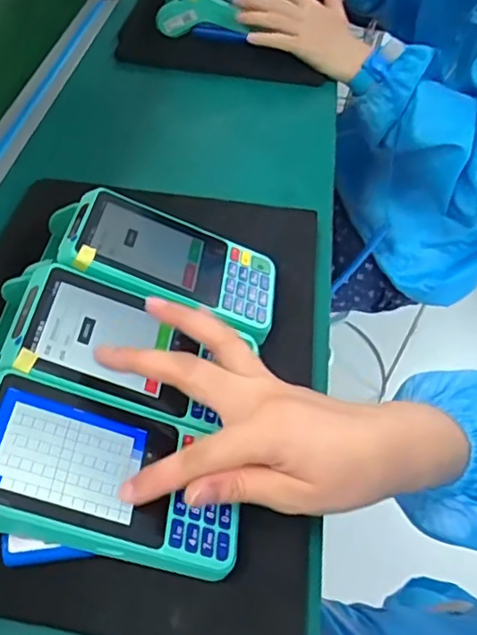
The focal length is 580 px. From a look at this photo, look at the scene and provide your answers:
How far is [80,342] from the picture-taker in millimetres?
324

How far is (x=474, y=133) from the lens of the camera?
61.5 centimetres

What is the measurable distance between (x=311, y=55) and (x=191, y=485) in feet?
1.717

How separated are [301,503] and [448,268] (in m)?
0.604

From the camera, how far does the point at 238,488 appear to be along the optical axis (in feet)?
0.921

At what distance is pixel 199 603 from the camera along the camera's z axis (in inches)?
11.51

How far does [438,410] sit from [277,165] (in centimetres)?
31.4

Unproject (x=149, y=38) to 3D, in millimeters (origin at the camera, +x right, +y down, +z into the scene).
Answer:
(-106, -328, 663)

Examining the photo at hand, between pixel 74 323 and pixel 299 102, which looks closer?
pixel 74 323

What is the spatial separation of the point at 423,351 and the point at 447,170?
1.223m

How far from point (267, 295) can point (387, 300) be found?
49.3 cm

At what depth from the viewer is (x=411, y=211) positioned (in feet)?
2.676

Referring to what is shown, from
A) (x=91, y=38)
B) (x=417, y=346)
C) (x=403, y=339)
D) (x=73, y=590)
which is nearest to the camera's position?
(x=73, y=590)

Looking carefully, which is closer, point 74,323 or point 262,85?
point 74,323

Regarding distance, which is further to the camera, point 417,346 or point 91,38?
point 417,346

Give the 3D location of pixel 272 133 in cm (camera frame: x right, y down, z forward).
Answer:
(3.0, -18.7, 59.6)

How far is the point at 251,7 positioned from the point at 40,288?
17.99 inches

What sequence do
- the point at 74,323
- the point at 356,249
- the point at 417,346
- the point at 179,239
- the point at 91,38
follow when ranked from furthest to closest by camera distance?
the point at 417,346 > the point at 356,249 > the point at 91,38 > the point at 179,239 > the point at 74,323

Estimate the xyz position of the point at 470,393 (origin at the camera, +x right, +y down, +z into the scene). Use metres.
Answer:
(0.127, 0.042, 0.353)

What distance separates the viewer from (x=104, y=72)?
2.092 feet

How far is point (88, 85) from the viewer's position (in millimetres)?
620

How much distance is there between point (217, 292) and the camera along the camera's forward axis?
1.292 feet

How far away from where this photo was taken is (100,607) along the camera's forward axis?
0.941ft
